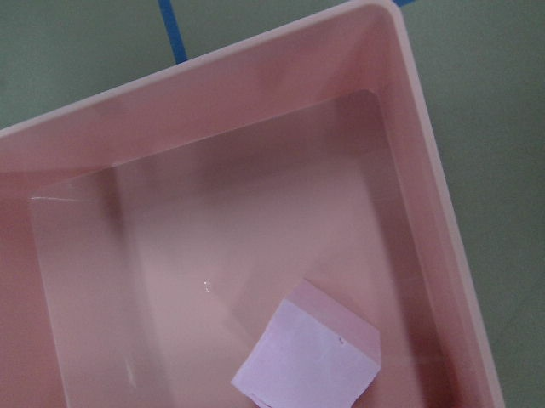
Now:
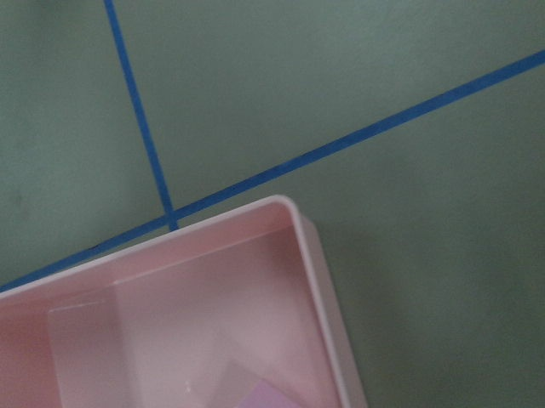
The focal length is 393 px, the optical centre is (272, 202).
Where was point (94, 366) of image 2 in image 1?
[88, 265]
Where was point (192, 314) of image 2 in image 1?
[214, 201]
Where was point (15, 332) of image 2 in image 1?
out of view
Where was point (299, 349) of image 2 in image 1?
[353, 242]
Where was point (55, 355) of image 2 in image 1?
[39, 252]
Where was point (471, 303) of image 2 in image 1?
out of view
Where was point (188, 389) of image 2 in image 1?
[207, 291]
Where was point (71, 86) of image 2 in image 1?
out of view
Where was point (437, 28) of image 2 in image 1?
out of view
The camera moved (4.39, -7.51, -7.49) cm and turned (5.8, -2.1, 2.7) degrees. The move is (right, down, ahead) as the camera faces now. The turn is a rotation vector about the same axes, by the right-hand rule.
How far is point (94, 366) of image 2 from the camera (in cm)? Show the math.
In image 1: (88, 265)
Lens distortion: small
Without the rotation = (88, 265) rotated by (-5.8, 2.1, -2.7) degrees = (105, 314)
Parallax in y = 314 - 366 = -52 px
Pixels from centre = 314 - 202 = 112 px
Depth = (focal length * move down - pixels from centre * move ahead) / parallax = (393 * (-7.51) - 112 * (-7.49)) / (-52) = (-2951.43 - (-838.88)) / (-52) = -2112.55 / (-52) = 40.6 cm
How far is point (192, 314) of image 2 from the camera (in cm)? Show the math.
In image 1: (214, 201)
Lens distortion: small
Without the rotation = (214, 201) rotated by (-5.8, 2.1, -2.7) degrees = (229, 243)
Parallax in y = 243 - 314 = -71 px
Pixels from centre = 243 - 202 = 41 px
Depth = (focal length * move down - pixels from centre * move ahead) / parallax = (393 * (-7.51) - 41 * (-7.49)) / (-71) = (-2951.43 - (-307.09)) / (-71) = -2644.34 / (-71) = 37.2 cm
